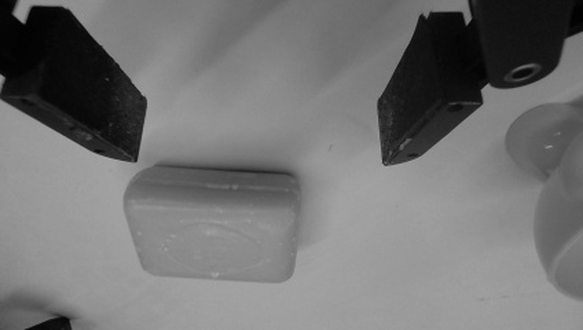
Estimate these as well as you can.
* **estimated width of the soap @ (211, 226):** 73 mm
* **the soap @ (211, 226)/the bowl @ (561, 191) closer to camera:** The bowl
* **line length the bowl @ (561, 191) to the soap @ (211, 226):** 126 mm
